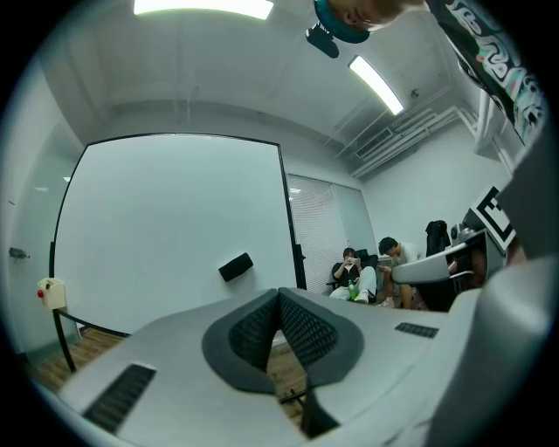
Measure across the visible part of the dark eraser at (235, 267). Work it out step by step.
True span: about 10.5 cm
Endpoints: (222, 275), (250, 259)
Apparent span = sqrt((250 - 222)^2 + (275 - 259)^2) = 32 px
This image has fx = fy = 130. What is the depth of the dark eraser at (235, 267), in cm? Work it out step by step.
Distance from the camera = focal length * true span / apparent span = 130 * 10.5 / 32 = 42.7 cm
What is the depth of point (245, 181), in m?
0.549
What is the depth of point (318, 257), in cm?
198.6
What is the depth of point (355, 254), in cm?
179.1
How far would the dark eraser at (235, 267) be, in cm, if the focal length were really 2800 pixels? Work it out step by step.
Distance from the camera = focal length * true span / apparent span = 2800 * 10.5 / 32 = 918.8 cm
